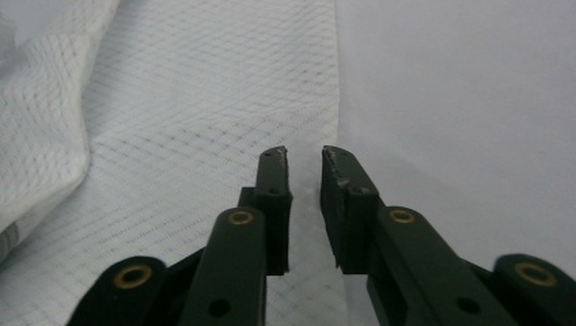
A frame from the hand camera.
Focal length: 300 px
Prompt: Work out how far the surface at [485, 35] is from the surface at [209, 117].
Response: Approx. 14.2 cm.

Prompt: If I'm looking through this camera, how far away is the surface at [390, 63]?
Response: Approx. 14.6 cm.

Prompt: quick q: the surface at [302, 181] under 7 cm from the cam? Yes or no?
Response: No.

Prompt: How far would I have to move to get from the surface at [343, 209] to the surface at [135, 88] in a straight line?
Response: Approx. 14.6 cm.

